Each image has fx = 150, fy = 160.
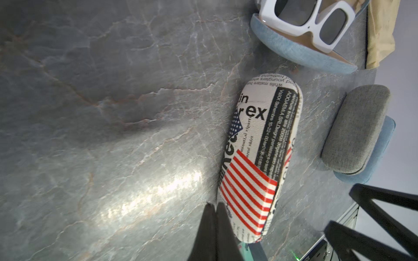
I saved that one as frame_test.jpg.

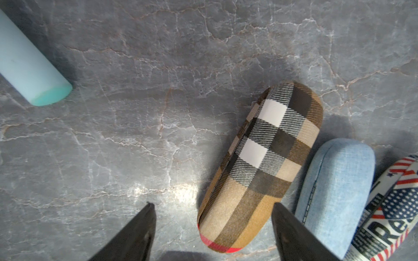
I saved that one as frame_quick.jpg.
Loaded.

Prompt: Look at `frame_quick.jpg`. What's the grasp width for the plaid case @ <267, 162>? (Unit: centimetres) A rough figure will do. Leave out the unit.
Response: 6

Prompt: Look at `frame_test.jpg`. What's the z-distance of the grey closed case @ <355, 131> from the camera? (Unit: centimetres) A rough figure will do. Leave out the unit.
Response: 25

